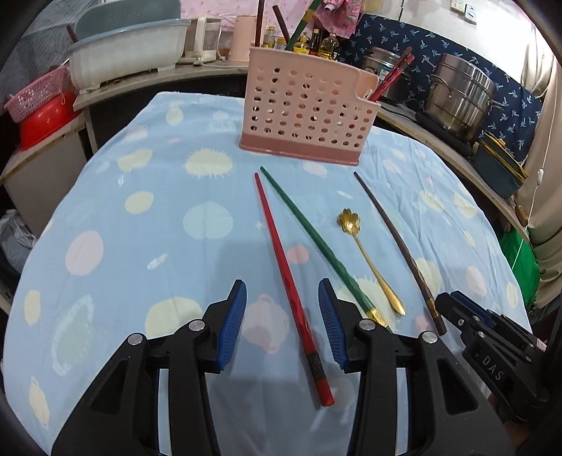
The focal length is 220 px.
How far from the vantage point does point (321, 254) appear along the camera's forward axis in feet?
0.615

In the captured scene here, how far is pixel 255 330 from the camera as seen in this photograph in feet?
0.434

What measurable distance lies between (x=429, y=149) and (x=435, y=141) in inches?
7.22

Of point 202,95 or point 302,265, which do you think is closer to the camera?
point 302,265

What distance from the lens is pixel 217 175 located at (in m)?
0.238

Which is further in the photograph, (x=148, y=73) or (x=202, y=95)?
(x=148, y=73)

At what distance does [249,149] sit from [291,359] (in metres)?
0.261

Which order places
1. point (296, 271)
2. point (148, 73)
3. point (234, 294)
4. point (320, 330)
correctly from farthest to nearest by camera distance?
1. point (148, 73)
2. point (296, 271)
3. point (320, 330)
4. point (234, 294)

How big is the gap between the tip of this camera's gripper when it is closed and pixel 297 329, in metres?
0.038

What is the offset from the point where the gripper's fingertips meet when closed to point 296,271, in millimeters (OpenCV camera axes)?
(13, 0, 42)

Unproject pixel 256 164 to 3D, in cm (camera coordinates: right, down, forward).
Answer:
(-3.1, -8.1, 26.7)

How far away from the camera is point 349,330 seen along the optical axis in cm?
7.5

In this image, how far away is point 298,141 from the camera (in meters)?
0.281

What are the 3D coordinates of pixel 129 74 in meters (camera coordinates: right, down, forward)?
(-0.473, -0.478, 0.418)

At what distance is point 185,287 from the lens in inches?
5.66

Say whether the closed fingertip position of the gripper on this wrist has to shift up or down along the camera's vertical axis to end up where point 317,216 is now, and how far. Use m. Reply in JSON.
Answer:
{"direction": "up", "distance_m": 0.047}

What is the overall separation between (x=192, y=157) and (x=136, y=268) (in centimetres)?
16.8

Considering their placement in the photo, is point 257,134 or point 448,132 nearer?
point 257,134

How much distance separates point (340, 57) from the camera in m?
1.061

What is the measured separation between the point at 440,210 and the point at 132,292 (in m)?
0.400

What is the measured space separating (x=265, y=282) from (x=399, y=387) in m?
0.137

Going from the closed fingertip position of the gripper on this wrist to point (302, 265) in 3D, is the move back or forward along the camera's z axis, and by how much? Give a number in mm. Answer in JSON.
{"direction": "forward", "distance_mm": 46}

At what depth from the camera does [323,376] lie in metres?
0.112

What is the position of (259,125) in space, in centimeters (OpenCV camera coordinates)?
(-3.0, -13.7, 26.6)

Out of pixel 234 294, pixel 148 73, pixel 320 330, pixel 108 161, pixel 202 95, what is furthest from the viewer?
pixel 148 73

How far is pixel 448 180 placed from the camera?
1.165ft

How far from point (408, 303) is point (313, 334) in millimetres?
98
